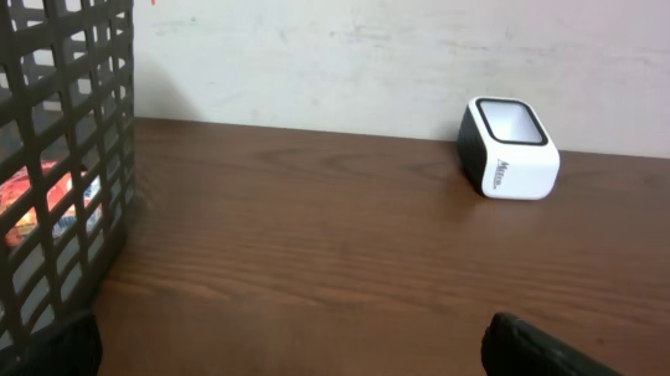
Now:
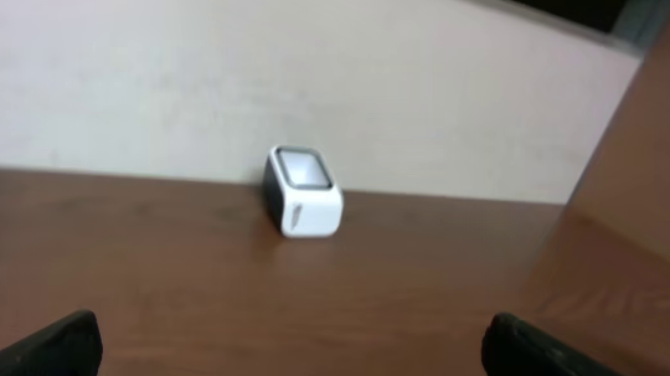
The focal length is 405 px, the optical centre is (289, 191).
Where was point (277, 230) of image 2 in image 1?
[475, 189]
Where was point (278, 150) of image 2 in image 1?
[478, 102]
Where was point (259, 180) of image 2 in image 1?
[454, 135]
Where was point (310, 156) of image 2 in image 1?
[518, 108]
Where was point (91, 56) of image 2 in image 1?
[290, 14]
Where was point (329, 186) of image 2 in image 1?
[543, 141]
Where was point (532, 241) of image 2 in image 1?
out of view
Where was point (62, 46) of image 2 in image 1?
[265, 6]
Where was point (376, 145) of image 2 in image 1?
[604, 96]
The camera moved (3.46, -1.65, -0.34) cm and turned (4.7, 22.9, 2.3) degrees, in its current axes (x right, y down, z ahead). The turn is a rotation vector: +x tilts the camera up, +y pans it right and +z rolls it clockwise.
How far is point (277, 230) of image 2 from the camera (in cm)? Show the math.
Same point in image 1: (475, 189)
Lens distortion: small
Without the rotation = (475, 189) rotated by (-4.7, -22.9, -2.3) degrees = (302, 218)
Parallax in x = 302 − 277 = 25 px
Pixels from centre = 302 − 289 = 13 px
Depth = (focal length × move right − pixels from centre × move ahead) ÷ parallax = (405 × 3.46 − 13 × (-0.34)) ÷ 25 = (1401.3 − (-4.42)) ÷ 25 = 1405.72 ÷ 25 = 56.2 cm
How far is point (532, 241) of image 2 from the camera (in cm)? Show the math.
Same point in image 1: out of view, so can't triangulate
Depth by eye ≈ 74.2 cm
